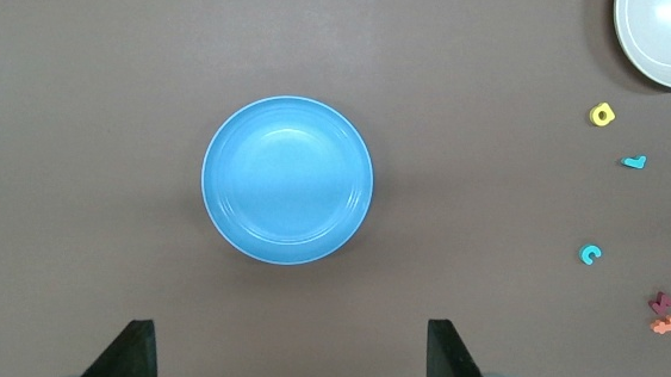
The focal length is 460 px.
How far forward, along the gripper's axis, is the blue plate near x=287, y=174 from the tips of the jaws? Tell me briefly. 0.390 metres along the approach axis.
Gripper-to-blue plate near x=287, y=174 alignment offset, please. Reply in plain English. 0.031 metres left and 0.005 metres up to line up with the blue plate near x=287, y=174.
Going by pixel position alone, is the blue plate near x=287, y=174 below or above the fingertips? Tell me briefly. The blue plate near x=287, y=174 appears above the fingertips in the photo.
